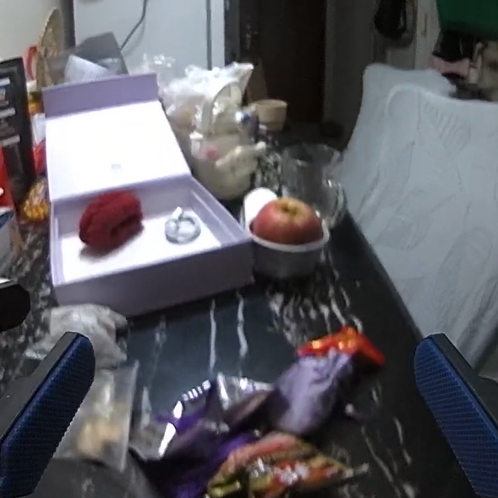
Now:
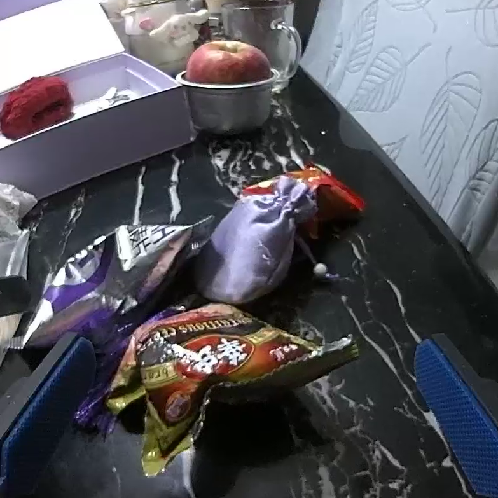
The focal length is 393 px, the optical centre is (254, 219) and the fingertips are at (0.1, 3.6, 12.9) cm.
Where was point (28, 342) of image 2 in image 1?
[161, 454]
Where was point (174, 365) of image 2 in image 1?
[270, 477]
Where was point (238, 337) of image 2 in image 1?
[304, 461]
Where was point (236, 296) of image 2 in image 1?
[297, 430]
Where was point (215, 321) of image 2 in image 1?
[290, 450]
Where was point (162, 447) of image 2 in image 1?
out of view
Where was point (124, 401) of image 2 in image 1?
[221, 490]
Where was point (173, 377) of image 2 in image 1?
[269, 484]
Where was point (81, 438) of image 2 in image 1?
out of view
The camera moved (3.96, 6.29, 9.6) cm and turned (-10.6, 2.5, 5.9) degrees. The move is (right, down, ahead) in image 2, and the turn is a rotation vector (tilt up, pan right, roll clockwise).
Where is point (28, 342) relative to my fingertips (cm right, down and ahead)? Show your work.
In image 1: (161, 454)
Lens distortion: too large to triangulate
Estimated depth ≈ 14.0 cm
Right of the camera ≈ -9.6 cm
Down from the camera ≈ 5.2 cm
From the fingertips = (right, down, depth) - fingertips = (-9.6, 5.2, 14.0) - (0.1, 3.6, 12.9) = (-9.7, 1.6, 1.1) cm
Between the fingers? no
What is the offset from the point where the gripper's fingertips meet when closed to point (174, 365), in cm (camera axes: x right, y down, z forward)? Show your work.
In image 1: (270, 477)
Lens distortion: too large to triangulate
Estimated depth ≈ 12.0 cm
Right of the camera ≈ -2.6 cm
Down from the camera ≈ 4.7 cm
From the fingertips = (right, down, depth) - fingertips = (-2.6, 4.7, 12.0) - (0.1, 3.6, 12.9) = (-2.7, 1.1, -0.9) cm
Between the fingers? maybe
